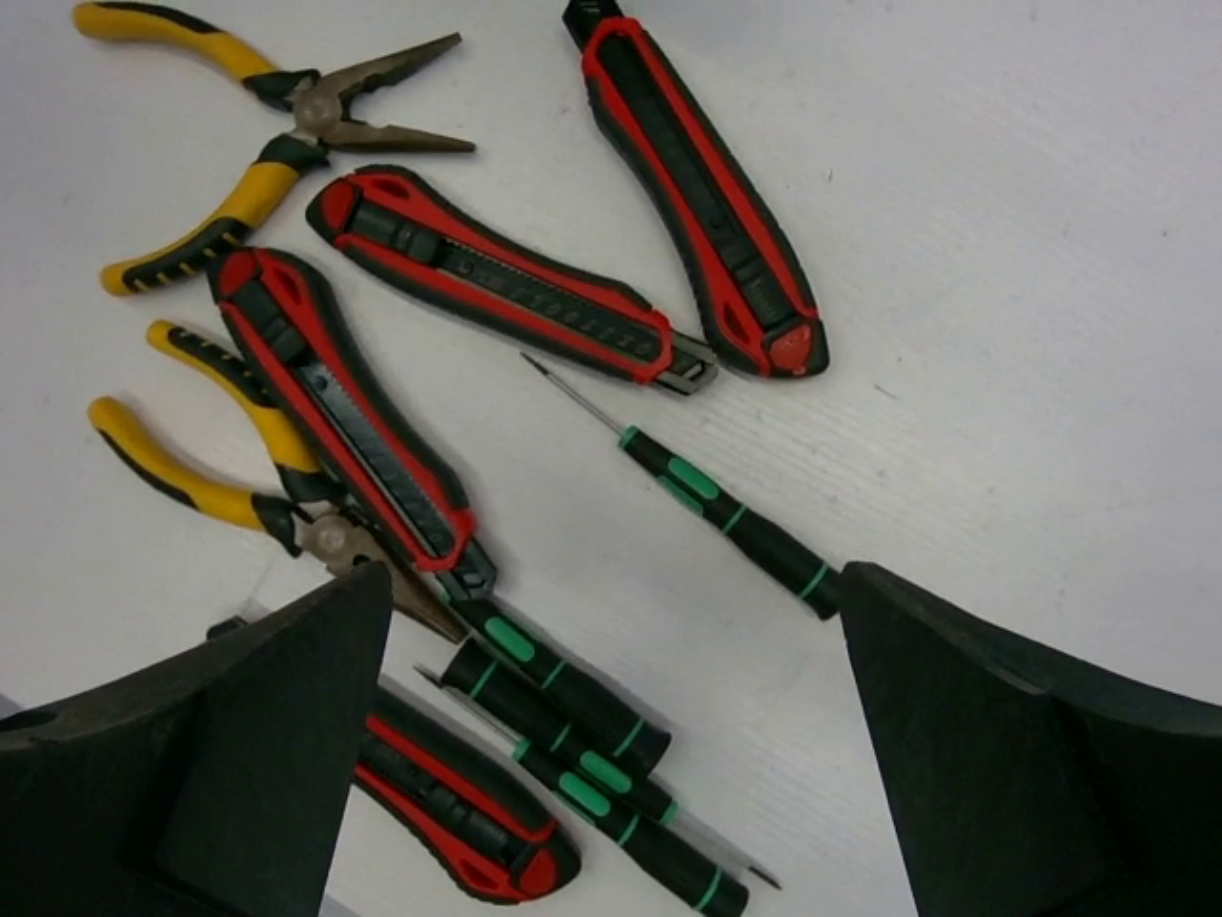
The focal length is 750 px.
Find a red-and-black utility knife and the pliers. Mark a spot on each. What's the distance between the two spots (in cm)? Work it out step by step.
Red-and-black utility knife: at (379, 214), depth ≈ 26.6 cm
Pliers: at (312, 96), depth ≈ 27.4 cm
Offset across the image ≈ 5.5 cm
Depth offset = 27.4 − 26.6 = 0.8 cm
Distance = √(offset across the image² + depth offset²) = √(5.5² + 0.8²) = 5.6 cm
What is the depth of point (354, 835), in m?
0.283
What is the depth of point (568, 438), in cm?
27.8
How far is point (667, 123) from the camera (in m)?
0.260
